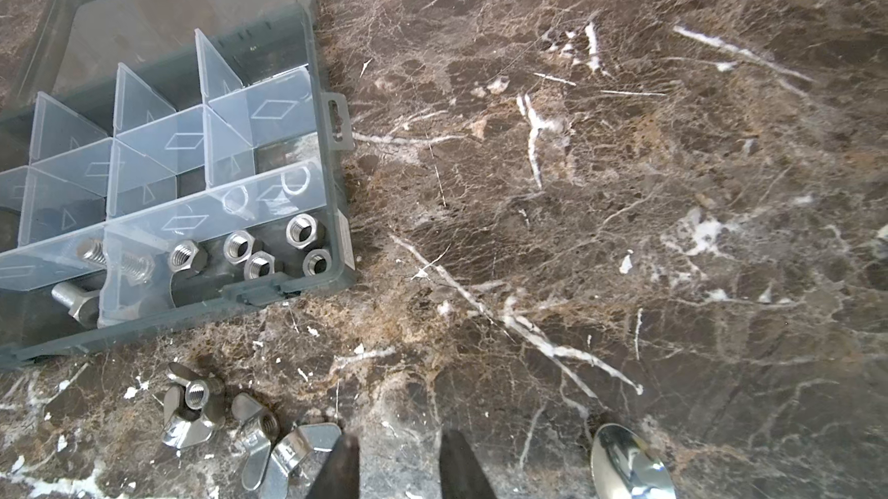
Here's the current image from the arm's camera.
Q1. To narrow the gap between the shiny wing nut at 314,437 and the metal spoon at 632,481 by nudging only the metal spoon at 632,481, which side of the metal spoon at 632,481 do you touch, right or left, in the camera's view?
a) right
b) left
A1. a

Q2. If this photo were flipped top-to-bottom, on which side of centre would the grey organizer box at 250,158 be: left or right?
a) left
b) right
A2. a

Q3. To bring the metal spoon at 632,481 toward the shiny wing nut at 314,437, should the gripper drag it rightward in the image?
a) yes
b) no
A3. b

